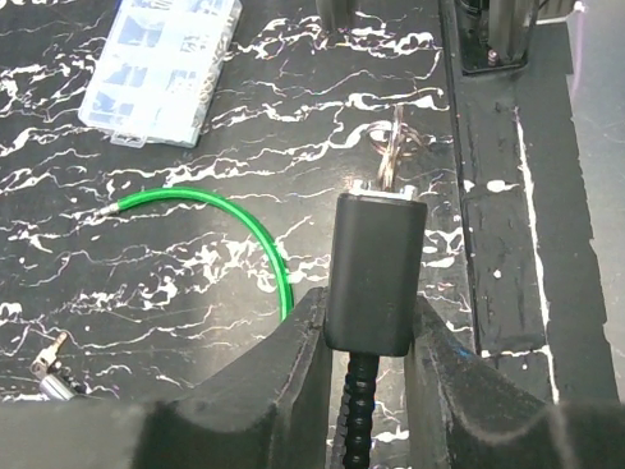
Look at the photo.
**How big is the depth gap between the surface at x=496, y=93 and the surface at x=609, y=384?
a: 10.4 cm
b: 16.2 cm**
a

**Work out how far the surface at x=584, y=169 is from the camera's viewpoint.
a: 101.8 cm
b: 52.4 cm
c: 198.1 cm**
b

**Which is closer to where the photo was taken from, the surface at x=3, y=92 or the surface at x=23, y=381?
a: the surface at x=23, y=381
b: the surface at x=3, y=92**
a

